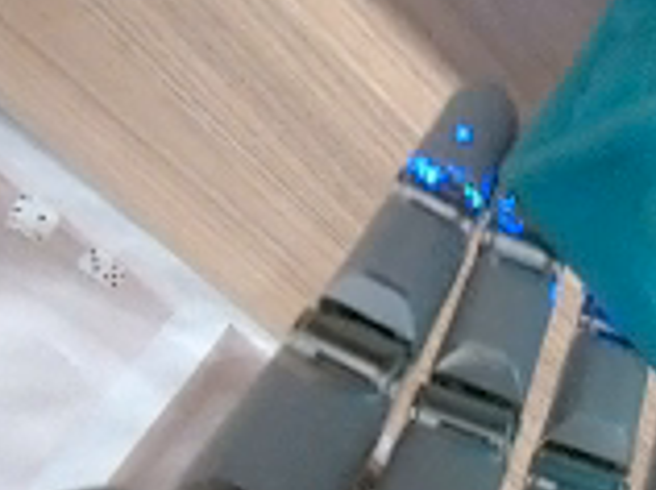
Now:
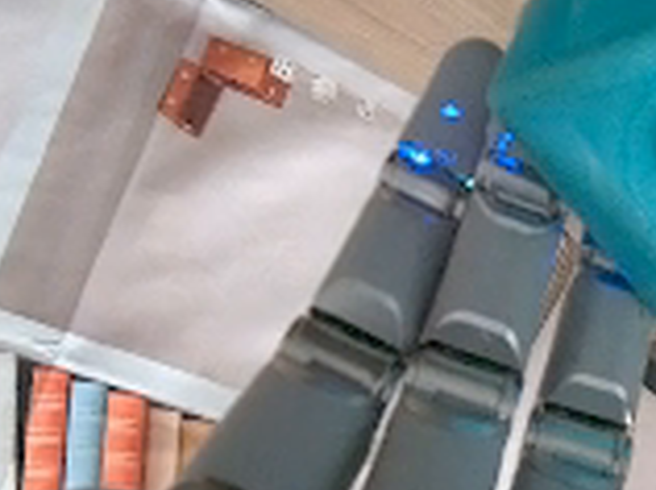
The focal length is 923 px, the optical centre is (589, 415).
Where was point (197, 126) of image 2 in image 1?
out of view
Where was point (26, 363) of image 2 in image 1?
out of view
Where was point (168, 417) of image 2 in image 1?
out of view
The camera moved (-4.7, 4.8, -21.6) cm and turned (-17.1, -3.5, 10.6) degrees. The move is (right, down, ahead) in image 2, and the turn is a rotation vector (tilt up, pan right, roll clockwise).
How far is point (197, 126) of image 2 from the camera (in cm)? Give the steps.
In image 1: out of view, so can't triangulate
Estimated depth ≈ 51.2 cm
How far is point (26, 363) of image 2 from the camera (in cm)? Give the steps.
In image 1: out of view, so can't triangulate
Estimated depth ≈ 47.7 cm
